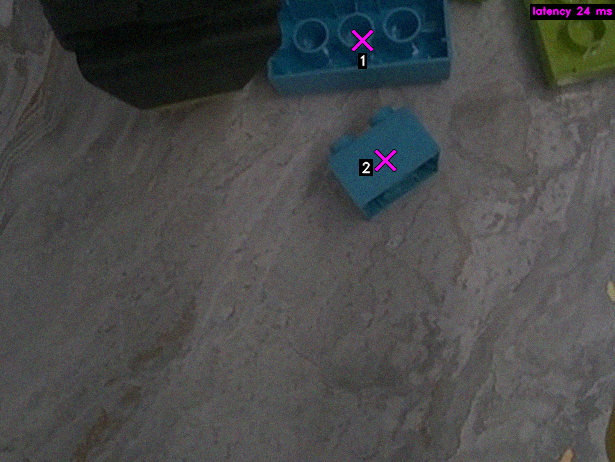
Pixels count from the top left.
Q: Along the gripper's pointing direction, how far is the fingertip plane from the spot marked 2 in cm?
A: 11.5 cm
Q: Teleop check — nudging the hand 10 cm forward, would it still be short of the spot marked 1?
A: yes
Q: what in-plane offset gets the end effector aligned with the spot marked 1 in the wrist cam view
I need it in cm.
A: 2.4 cm to the right / 2.1 cm up
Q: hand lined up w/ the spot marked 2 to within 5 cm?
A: yes
